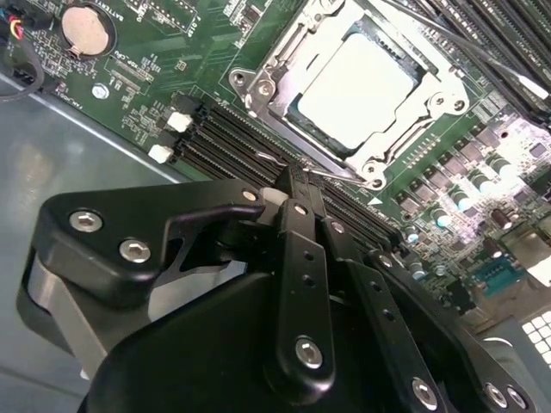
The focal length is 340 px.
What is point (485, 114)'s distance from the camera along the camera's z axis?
170mm

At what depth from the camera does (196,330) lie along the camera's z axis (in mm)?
64

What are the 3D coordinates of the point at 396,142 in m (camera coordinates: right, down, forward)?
(0.062, -0.032, 0.174)

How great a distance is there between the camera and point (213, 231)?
4.16 inches

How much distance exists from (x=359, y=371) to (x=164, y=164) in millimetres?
152

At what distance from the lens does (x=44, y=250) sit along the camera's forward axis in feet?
0.22

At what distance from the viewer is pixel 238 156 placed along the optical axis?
0.18 meters

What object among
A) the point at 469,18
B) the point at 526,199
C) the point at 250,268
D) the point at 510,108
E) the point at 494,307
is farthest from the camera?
the point at 494,307

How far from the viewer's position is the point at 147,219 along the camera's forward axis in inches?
3.14

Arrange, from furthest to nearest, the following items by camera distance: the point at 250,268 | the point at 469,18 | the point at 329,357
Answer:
1. the point at 469,18
2. the point at 250,268
3. the point at 329,357

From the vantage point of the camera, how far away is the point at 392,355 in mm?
70

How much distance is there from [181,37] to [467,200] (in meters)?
0.17

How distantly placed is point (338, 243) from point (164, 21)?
0.12m

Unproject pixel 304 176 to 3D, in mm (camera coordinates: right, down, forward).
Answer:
(14, -13, 153)

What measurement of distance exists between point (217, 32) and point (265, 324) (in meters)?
0.13

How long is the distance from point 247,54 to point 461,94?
0.10 m

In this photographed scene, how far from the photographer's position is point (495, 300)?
0.22 metres

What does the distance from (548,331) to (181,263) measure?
0.681ft

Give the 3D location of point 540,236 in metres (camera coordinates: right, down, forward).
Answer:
(0.153, 0.018, 0.194)

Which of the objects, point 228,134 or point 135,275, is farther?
point 228,134

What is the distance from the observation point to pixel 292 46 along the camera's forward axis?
15.0 centimetres

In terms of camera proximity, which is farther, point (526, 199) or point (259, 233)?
point (526, 199)

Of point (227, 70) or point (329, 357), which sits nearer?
point (329, 357)
